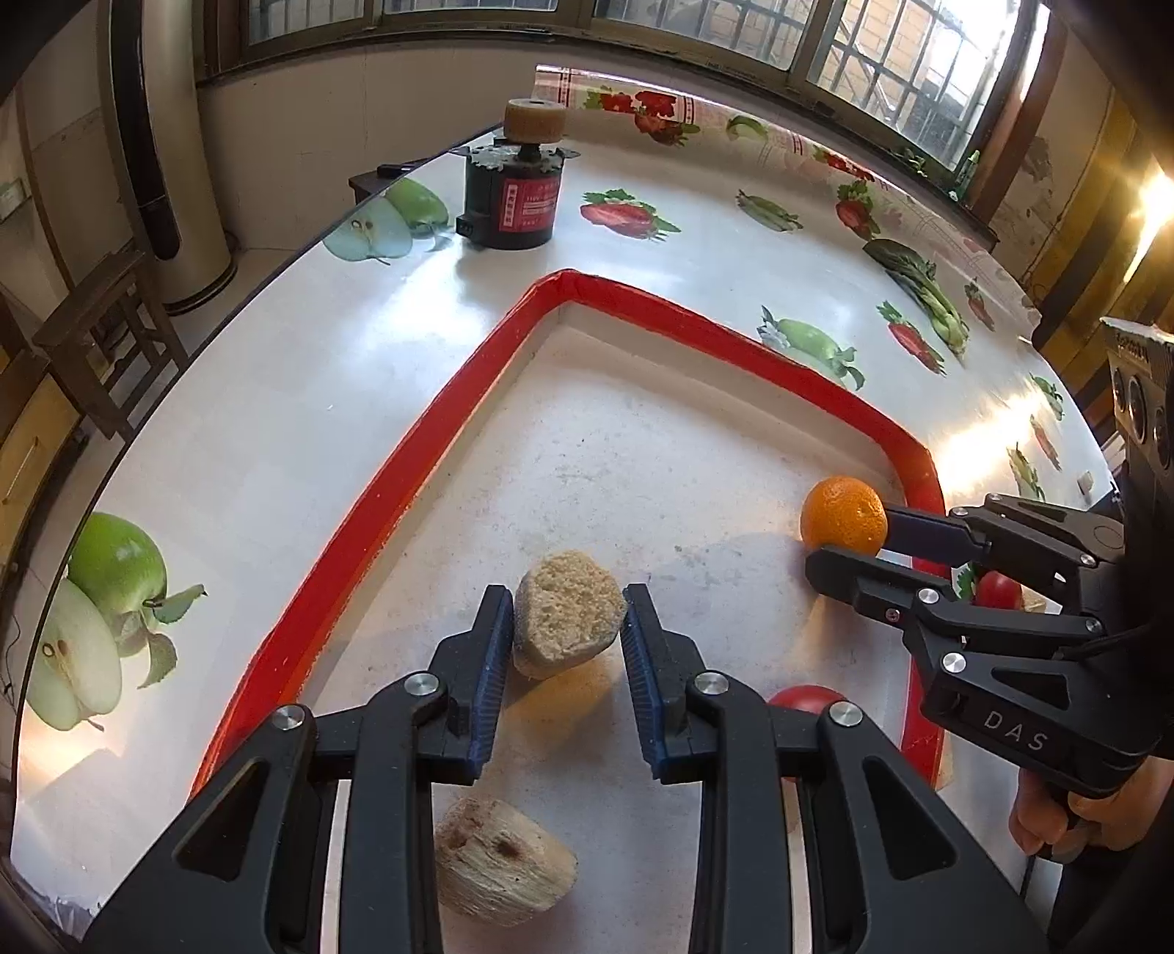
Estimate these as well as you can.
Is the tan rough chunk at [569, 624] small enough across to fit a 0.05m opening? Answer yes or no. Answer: Yes
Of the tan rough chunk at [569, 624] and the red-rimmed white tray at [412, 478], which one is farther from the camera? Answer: The red-rimmed white tray
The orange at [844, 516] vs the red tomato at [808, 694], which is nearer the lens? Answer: The red tomato
